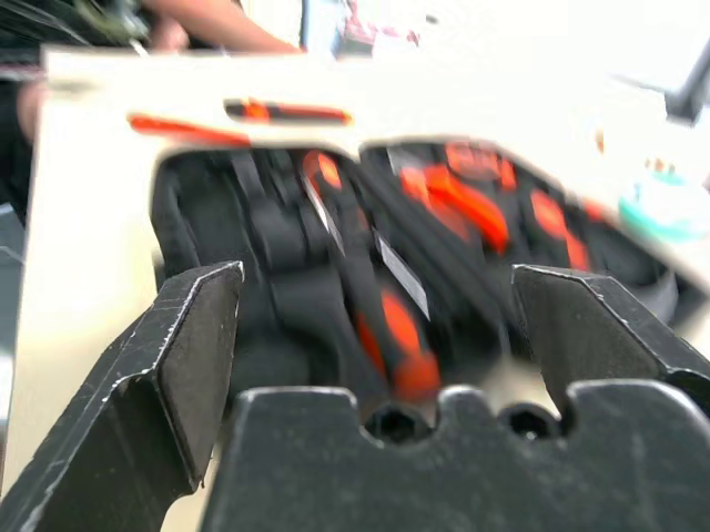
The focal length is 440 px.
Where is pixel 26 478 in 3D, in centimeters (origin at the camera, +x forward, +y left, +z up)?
(4.8, 3.6, -2.4)

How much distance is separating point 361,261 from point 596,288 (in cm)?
16.6

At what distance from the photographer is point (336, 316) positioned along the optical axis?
0.20 m

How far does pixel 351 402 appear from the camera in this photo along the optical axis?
0.05 metres

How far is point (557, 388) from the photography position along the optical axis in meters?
0.08

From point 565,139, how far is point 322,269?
17.79 inches

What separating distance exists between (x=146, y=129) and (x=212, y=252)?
8.95 inches

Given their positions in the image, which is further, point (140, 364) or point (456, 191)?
point (456, 191)

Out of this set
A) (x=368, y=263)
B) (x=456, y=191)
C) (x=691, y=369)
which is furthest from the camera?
(x=456, y=191)

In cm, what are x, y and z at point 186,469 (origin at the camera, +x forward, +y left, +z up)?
(6.7, 2.5, -3.2)

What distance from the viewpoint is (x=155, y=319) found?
6.7 centimetres

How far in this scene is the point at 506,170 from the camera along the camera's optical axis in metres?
0.36

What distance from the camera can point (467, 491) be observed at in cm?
4.0

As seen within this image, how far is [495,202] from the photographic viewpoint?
1.027ft

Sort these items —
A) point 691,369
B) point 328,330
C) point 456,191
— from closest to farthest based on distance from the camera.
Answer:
1. point 691,369
2. point 328,330
3. point 456,191

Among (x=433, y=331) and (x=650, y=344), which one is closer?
(x=650, y=344)

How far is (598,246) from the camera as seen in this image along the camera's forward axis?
0.937 ft

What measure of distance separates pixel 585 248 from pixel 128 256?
0.28 meters

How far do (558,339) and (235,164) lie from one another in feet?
0.89

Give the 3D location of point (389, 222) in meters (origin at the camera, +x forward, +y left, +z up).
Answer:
(0.271, -0.025, 0.024)

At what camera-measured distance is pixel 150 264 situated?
0.25 m

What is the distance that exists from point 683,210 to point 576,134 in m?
0.24

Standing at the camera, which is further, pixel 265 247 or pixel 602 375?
pixel 265 247
